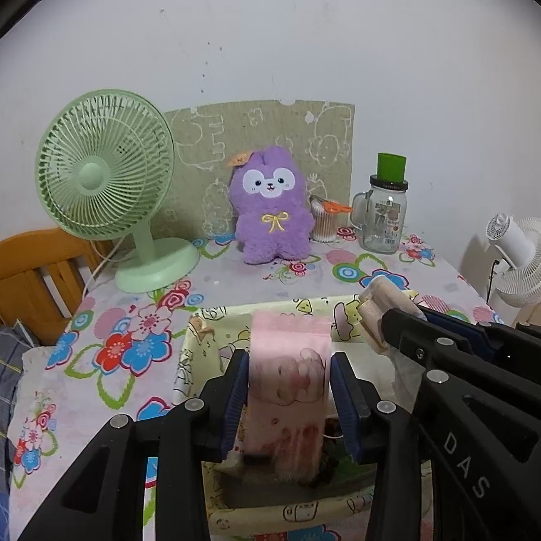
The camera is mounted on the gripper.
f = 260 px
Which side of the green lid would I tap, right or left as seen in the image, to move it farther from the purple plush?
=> Left.
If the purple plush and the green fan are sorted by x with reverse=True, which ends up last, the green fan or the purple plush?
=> The green fan.
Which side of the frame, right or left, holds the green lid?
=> Right.
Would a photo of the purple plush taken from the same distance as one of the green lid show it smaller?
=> No.
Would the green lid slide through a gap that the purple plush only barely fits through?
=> Yes.
